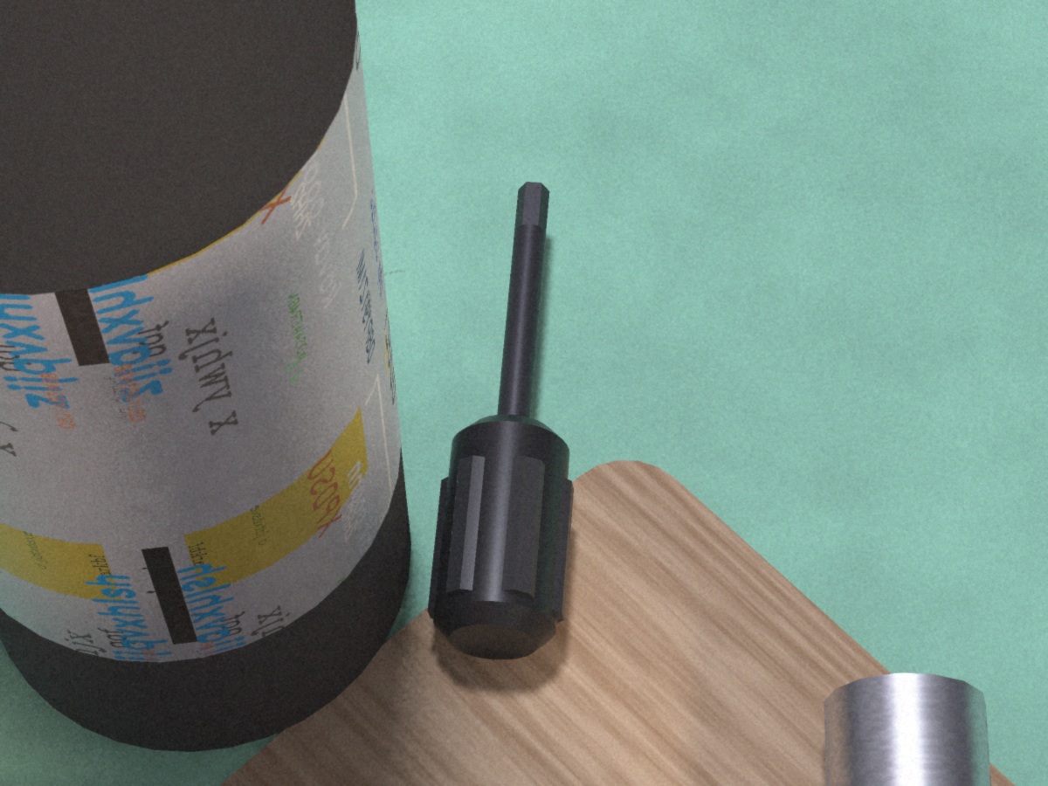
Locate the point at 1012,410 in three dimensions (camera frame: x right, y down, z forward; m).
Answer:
(0.091, 0.003, 0.439)

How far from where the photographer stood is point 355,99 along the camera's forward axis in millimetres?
295

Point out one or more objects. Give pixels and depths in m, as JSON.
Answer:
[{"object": "screwdriver", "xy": [506, 490], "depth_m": 0.405}]

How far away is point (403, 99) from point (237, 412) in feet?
0.57

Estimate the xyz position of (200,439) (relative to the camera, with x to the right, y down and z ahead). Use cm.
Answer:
(-4.3, 0.6, 31.3)

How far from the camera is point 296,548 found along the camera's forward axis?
0.35m

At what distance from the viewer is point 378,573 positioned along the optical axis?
39.2 centimetres

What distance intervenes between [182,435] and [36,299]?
40 millimetres

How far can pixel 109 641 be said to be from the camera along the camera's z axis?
1.194ft

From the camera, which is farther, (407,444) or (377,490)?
(407,444)

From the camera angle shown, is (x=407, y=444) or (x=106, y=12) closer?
(x=106, y=12)

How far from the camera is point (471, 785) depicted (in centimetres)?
40.2

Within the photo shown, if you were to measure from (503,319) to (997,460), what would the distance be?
3.78 inches

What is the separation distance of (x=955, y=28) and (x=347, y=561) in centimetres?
18.9

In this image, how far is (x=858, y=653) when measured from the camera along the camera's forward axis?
414mm

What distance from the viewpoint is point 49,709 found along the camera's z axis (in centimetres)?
41.1

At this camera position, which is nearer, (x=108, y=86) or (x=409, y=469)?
(x=108, y=86)

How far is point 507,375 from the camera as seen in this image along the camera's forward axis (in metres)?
0.42
